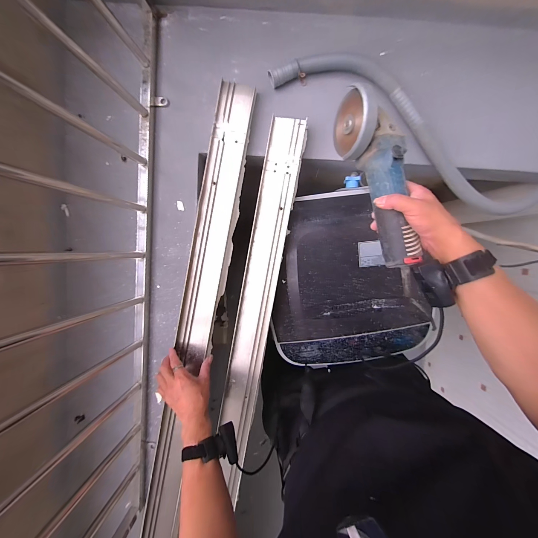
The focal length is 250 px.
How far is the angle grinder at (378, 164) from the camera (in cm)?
39.9
